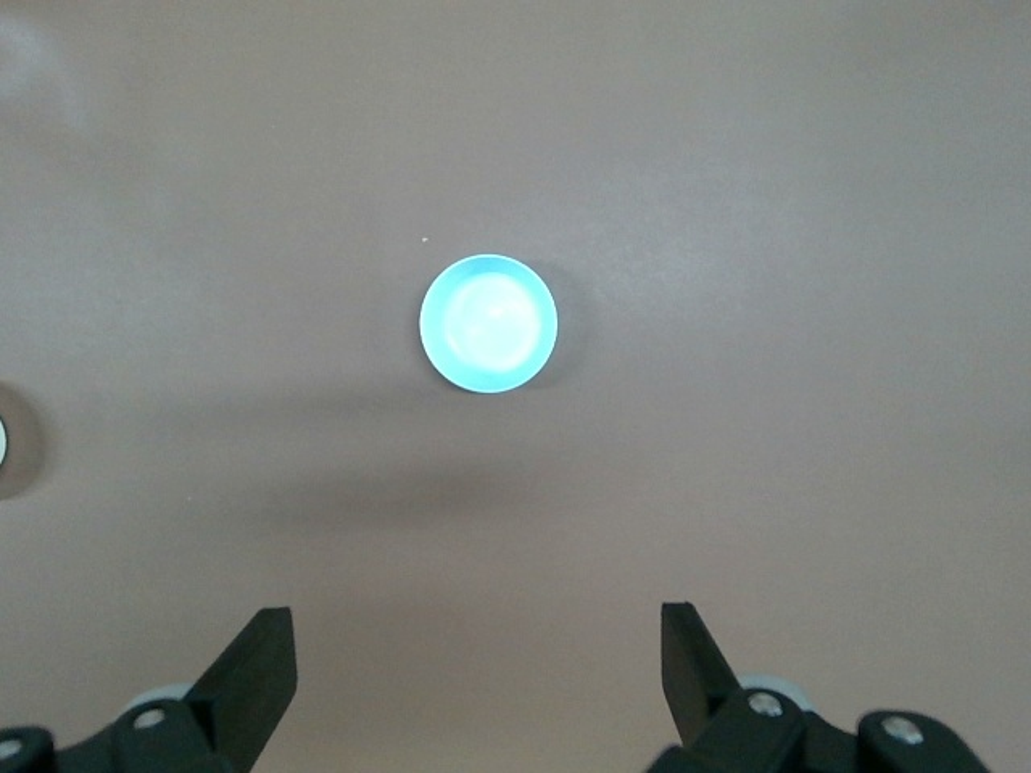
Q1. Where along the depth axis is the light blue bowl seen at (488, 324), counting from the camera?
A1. 583 millimeters

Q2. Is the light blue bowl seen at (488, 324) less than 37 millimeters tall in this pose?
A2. yes

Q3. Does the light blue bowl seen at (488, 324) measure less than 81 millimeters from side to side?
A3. no

